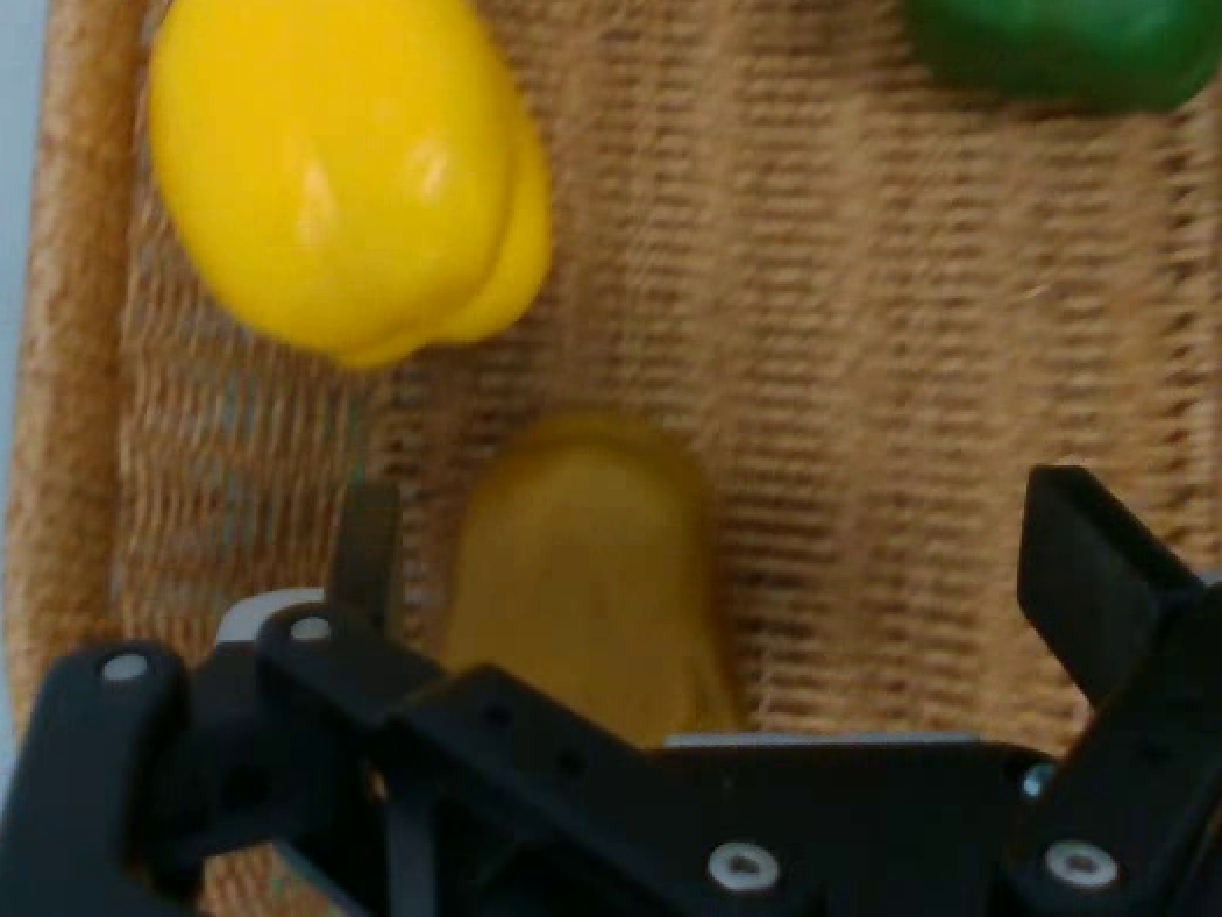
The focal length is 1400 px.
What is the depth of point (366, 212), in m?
0.243
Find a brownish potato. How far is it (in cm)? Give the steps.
Pixel: (587, 557)
Edges: (449, 603), (716, 562)
Size in pixels = √((716 − 449)² + (603 − 562)²) = 270 px
True size ≈ 4.6 cm
Depth = focal length × true size ÷ size in pixels = 1400 × 4.6 ÷ 270 = 23.9 cm
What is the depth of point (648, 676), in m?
0.231
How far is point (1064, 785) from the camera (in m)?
0.103
